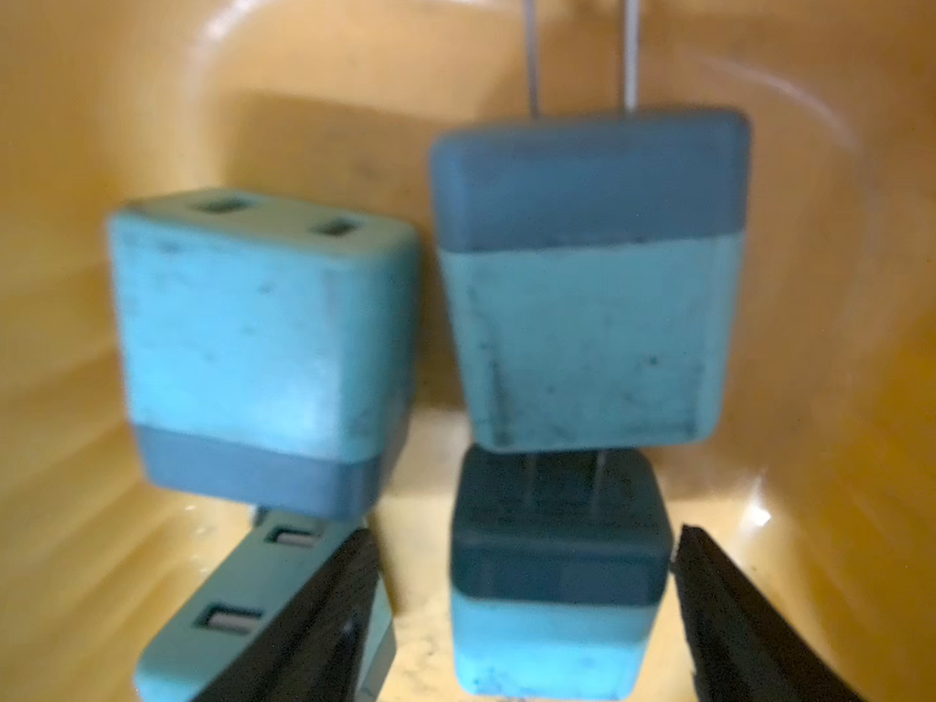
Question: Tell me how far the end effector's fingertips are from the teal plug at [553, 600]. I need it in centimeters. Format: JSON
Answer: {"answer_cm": 1.4}

